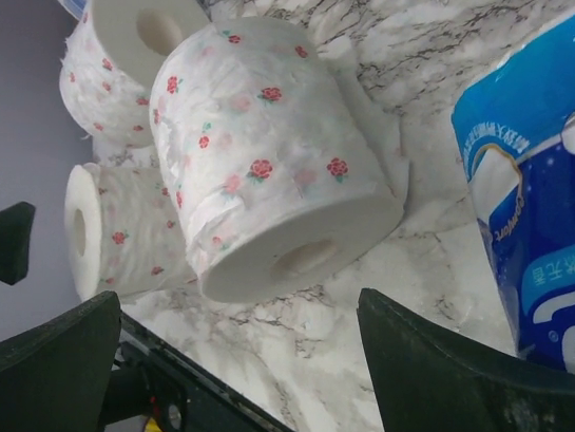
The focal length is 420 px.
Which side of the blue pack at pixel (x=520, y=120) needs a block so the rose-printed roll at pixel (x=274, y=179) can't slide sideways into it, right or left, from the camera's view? left
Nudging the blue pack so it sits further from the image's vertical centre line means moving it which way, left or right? right
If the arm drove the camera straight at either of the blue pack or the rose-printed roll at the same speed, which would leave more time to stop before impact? the rose-printed roll
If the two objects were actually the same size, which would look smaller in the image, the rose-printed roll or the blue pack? the rose-printed roll
